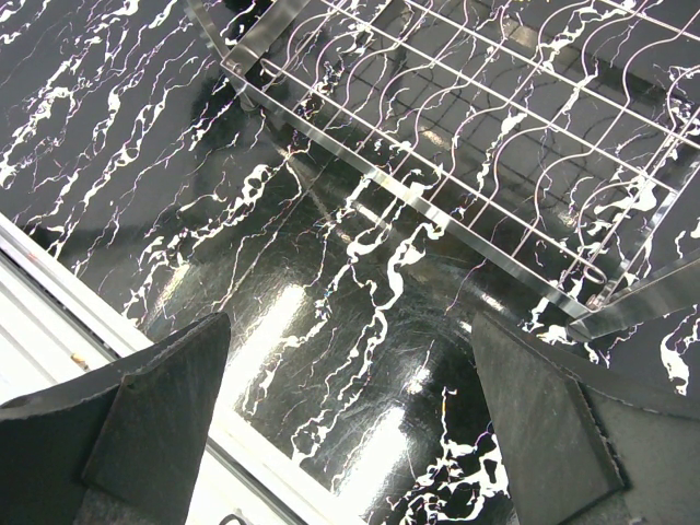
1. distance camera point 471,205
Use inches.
~15.0 inches
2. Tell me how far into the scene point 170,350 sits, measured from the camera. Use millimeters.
~106 millimeters
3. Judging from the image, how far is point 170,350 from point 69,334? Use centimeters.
~40.2 centimeters
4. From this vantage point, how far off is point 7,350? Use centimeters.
~42.9 centimeters
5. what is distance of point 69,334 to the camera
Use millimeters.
~425 millimeters
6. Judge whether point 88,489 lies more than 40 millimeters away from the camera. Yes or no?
yes
